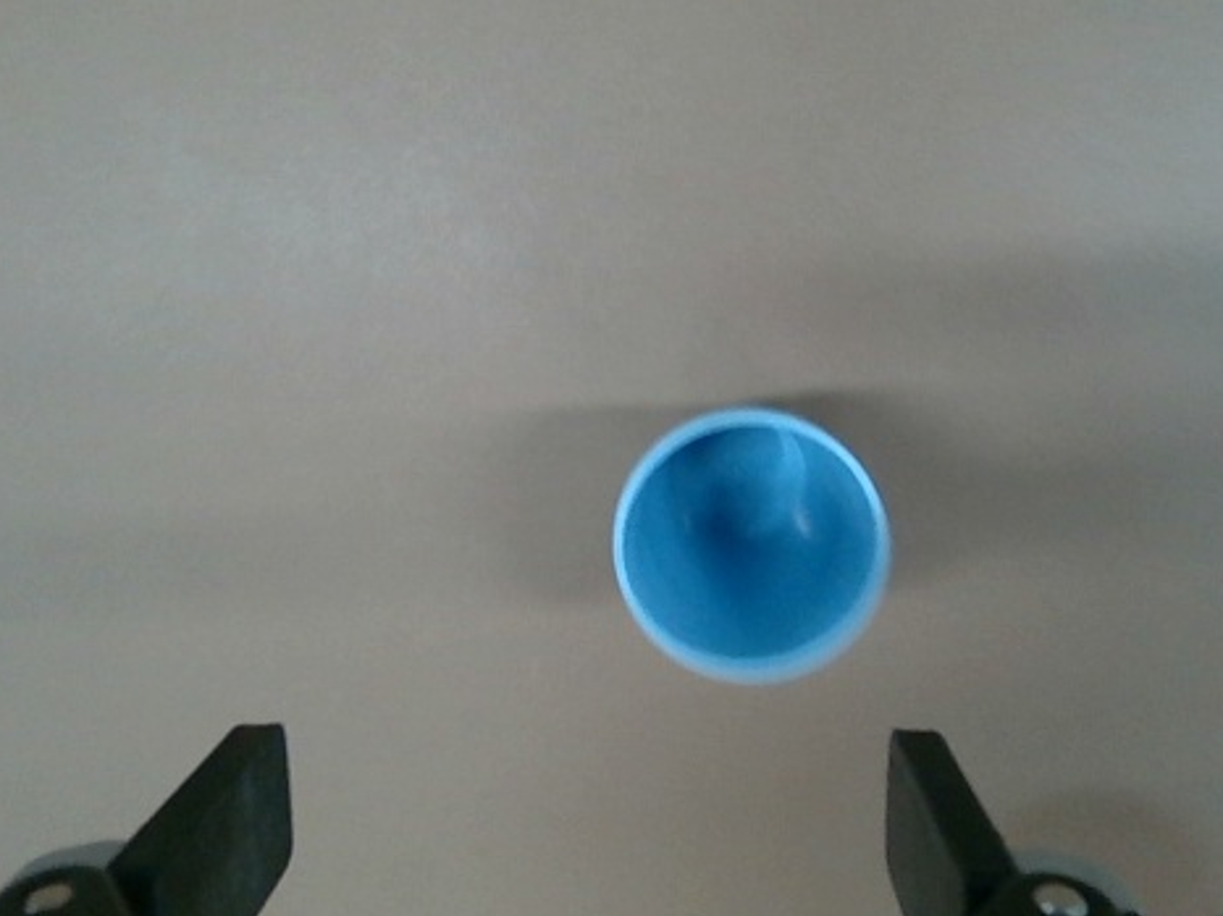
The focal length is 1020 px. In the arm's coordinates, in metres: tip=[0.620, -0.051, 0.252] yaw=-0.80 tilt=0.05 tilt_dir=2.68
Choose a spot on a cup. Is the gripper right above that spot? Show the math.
Cup: at (751, 523)
Spot straight below the gripper: (647, 534)
Error right in the image ≈ 0.037 m
Error up in the image ≈ -0.011 m
Image right, in the arm's axes = (cos(yaw), sin(yaw)) = (cos(-0.80), sin(-0.80)) = (0.697, -0.717)
Image up, in the arm's axes = (-sin(yaw), cos(yaw)) = (0.717, 0.697)
Move = error right × image right + error up × image up = 0.037 × (0.697, -0.717) + (-0.011) × (0.717, 0.697) = (0.018, -0.034) m
New position = tip + move = (0.620, -0.051) + (0.018, -0.034) = (0.638, -0.085) m
Distance to move = √(0.018² + (-0.034)²) = 0.038 m
Lined up (within 0.02 m)? 0.038 ≥ 0.02, so no
